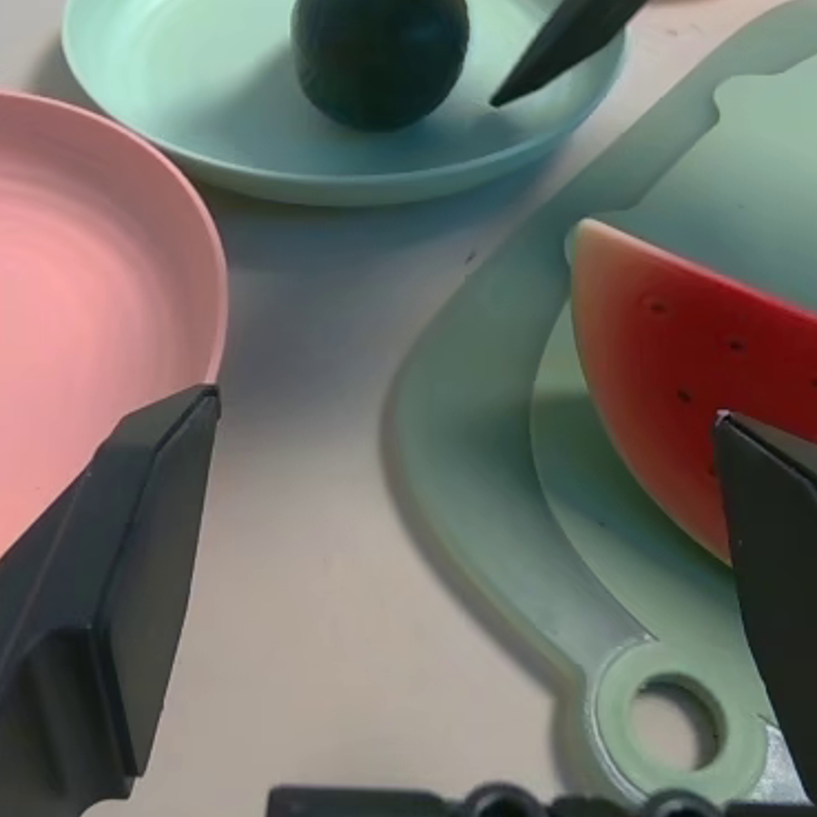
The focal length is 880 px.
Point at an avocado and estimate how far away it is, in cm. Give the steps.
Location: (381, 9)
Edge pixels: (293, 30), (468, 30)
Apparent size = 468 - 293 = 175 px
True size ≈ 5.8 cm
Depth = focal length × true size / apparent size = 880 × 5.8 / 175 = 29.2 cm
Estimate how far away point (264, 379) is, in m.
0.248
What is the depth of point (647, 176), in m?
0.296
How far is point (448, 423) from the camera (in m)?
0.235
